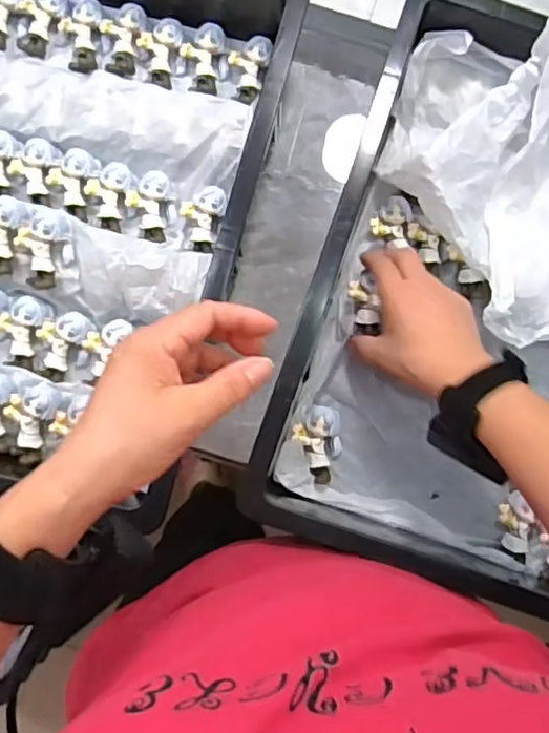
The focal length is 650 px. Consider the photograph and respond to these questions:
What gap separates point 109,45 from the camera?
22.84 inches

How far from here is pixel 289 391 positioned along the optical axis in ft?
1.593

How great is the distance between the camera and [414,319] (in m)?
0.467

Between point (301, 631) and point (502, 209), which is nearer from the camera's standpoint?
point (301, 631)

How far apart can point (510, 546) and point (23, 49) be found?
23.90 inches

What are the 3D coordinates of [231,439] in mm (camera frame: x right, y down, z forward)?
(-36, 60, 570)

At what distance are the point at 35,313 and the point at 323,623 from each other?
35.3 centimetres

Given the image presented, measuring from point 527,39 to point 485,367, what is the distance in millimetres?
281

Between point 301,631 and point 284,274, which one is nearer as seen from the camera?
point 301,631

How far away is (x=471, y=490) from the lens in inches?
21.62

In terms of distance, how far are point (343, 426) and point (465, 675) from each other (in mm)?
302

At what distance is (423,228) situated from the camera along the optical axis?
0.559 m

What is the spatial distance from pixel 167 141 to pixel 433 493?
0.379 metres

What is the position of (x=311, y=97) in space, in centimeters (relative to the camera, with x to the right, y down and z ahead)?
(3.6, -25.4, 59.6)

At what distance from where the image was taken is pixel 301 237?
1.930 ft

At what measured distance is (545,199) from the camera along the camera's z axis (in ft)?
1.774

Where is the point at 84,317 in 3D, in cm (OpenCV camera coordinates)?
(-15.7, -4.3, 55.3)

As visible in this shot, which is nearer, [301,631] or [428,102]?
[301,631]

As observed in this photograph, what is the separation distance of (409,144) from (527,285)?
157 millimetres

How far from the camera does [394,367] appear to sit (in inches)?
19.08

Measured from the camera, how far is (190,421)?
0.321 metres
